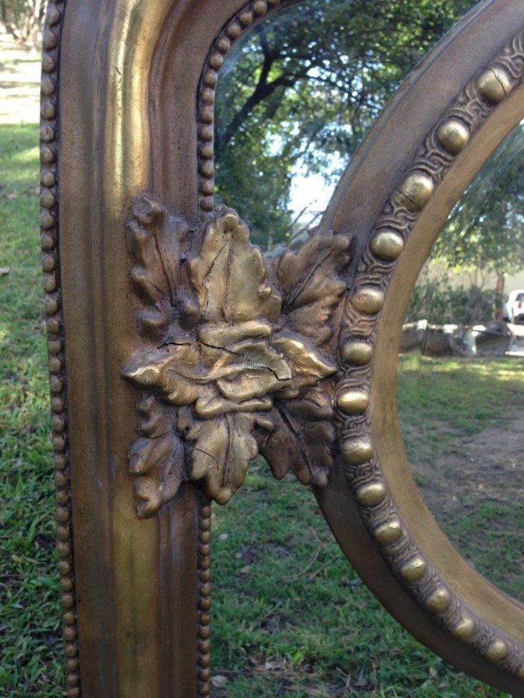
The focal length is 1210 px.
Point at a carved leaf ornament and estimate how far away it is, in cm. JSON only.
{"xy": [229, 354], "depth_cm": 65.9}
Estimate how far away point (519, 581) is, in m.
0.804
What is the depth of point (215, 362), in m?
0.657
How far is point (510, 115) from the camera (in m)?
0.686
